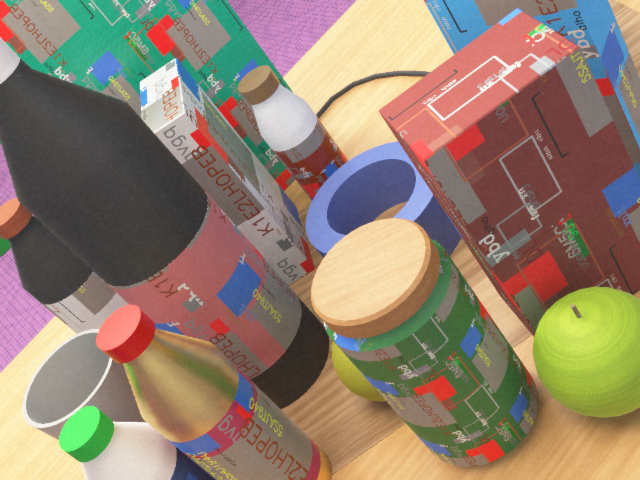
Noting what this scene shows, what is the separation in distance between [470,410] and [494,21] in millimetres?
227

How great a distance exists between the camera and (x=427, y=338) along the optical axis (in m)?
0.451

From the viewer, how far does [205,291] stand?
0.572 m

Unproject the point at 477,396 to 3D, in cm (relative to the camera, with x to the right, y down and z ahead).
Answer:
(8.5, 8.4, 48.5)

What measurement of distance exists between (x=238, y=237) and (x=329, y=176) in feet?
0.506

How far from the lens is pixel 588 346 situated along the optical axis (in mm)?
466

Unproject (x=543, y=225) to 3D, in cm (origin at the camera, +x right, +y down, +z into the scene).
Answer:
(12.4, -0.8, 49.8)

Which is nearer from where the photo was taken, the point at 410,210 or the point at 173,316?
the point at 173,316

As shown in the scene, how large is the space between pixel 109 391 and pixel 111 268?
0.325 feet

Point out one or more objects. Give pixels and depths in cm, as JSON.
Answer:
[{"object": "box", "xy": [225, 168], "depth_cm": 65.8}]

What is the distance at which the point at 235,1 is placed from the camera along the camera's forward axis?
3275 millimetres

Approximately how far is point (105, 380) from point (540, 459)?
0.932 ft

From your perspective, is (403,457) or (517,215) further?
(403,457)

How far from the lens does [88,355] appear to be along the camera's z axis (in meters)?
0.660

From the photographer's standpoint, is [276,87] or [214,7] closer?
[276,87]

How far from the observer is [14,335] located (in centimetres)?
252.8

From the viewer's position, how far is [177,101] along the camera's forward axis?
25.29 inches

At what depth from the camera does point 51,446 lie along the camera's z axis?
0.763m
